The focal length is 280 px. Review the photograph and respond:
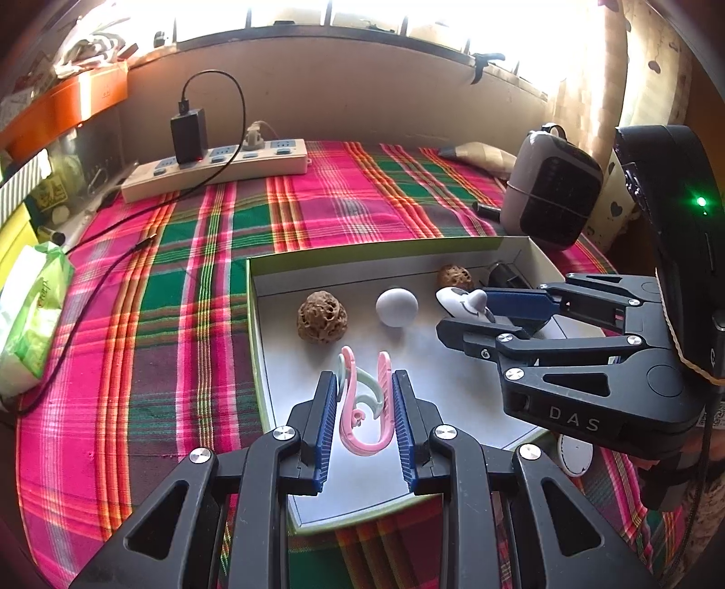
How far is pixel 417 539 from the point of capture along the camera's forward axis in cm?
10.1

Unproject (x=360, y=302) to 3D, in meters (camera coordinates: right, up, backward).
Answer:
(-0.001, 0.004, -0.189)

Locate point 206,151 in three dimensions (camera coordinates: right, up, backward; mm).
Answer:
(-206, 208, -285)

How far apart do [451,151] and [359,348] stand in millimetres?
425

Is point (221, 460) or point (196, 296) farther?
point (196, 296)

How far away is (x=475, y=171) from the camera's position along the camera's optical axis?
1.354ft

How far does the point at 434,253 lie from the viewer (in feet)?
0.66

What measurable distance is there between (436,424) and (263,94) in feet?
1.73

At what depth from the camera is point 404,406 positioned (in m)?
0.09

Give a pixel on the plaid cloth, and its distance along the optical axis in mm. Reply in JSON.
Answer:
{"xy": [181, 281], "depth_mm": 180}

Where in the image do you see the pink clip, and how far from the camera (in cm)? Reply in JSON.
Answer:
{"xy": [350, 420], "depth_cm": 10.5}

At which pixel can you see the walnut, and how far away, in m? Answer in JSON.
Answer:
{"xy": [321, 317], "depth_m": 0.147}

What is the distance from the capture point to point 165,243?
20.5cm

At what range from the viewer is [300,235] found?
22.9 centimetres

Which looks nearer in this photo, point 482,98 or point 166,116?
point 166,116

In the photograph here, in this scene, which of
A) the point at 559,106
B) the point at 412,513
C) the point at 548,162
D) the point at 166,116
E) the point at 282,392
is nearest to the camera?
the point at 412,513

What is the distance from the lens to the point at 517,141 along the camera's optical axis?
1.693 feet

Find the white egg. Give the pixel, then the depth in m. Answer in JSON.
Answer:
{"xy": [396, 307], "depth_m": 0.167}

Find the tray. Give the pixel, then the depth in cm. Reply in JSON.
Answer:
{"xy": [389, 255], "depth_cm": 19.0}

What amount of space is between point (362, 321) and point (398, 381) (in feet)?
0.24

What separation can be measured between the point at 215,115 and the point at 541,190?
1.668ft

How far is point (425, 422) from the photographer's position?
8.3 cm
